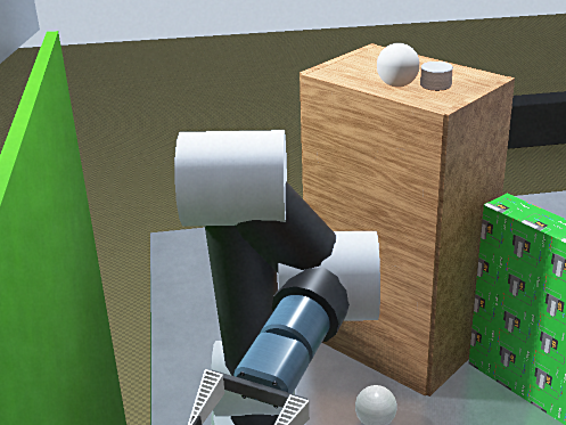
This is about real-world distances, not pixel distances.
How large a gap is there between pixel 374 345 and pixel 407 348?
6.6 cm

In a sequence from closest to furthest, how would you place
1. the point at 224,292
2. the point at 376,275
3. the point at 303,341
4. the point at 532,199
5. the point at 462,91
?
the point at 303,341 → the point at 376,275 → the point at 224,292 → the point at 462,91 → the point at 532,199

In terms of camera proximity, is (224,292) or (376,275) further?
(224,292)

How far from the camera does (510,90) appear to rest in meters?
1.10

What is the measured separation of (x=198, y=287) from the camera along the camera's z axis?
1.49 m

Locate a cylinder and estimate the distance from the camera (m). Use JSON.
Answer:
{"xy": [436, 75], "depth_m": 1.054}

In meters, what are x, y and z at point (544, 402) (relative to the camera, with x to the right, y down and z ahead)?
(0.379, 0.276, 1.165)

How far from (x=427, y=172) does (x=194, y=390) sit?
49.8cm

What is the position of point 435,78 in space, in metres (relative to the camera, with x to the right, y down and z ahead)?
(0.198, -0.175, 1.055)

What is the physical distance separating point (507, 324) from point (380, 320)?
18.5 cm

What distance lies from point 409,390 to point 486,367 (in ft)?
0.41

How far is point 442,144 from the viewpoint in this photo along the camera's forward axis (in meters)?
1.01

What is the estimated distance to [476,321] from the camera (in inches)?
48.27

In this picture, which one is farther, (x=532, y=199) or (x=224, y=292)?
(x=532, y=199)

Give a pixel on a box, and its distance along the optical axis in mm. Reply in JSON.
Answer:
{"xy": [540, 304], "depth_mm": 1110}

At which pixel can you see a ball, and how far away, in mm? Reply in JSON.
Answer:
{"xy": [398, 65], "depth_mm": 1043}

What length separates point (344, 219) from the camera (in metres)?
1.19

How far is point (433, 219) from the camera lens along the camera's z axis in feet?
3.51

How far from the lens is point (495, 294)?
1.17m

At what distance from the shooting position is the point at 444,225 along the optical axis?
3.529 feet
